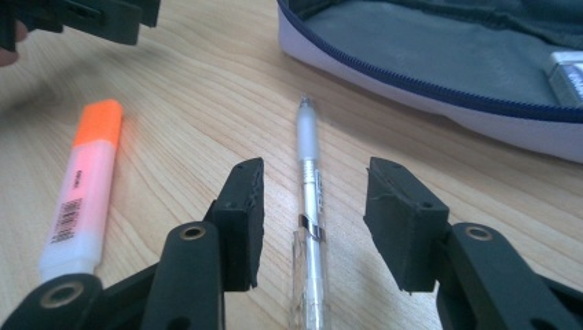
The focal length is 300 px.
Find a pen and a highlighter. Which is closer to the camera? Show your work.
Pen: at (310, 307), depth ≈ 11.1 cm
Highlighter: at (72, 253), depth ≈ 13.5 cm
Compare the depths: 11.1 < 13.5
Answer: pen
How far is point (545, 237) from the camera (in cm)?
12.0
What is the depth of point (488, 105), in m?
0.120
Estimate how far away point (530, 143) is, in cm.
13.0
